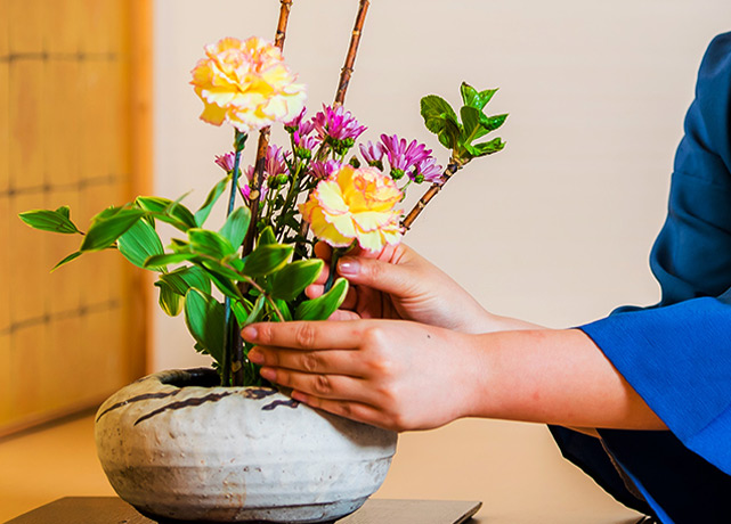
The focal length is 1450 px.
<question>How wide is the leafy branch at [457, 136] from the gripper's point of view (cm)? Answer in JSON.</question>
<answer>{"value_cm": 6.7}</answer>
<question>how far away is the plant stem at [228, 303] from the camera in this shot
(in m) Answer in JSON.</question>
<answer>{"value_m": 1.054}</answer>
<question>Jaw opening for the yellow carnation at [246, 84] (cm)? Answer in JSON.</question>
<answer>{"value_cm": 7.8}</answer>
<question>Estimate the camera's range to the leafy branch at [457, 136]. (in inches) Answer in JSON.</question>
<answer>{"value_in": 44.0}</answer>
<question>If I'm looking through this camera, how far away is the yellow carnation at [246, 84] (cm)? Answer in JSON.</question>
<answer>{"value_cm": 97.3}</answer>
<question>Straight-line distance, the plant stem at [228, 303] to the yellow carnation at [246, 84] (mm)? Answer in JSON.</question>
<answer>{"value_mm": 171}</answer>
